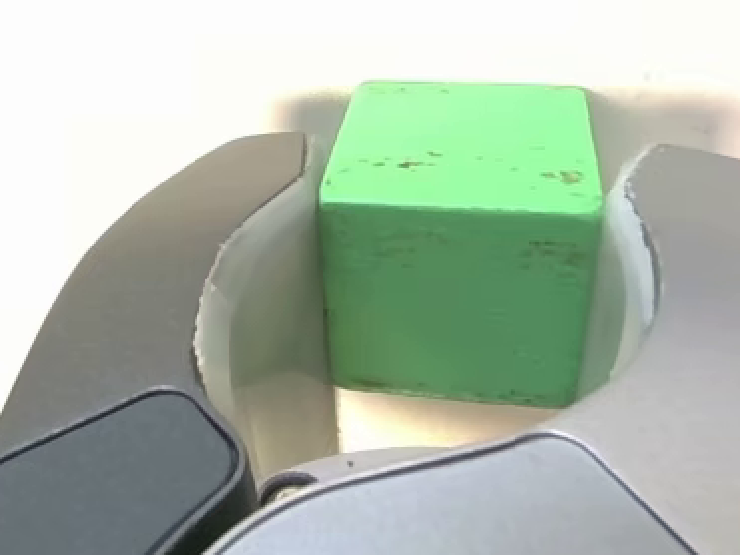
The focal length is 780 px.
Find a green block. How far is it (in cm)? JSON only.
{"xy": [463, 234], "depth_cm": 10.1}
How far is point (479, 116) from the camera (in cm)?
11.6
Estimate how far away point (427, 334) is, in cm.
11.1
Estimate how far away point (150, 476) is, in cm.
6.7
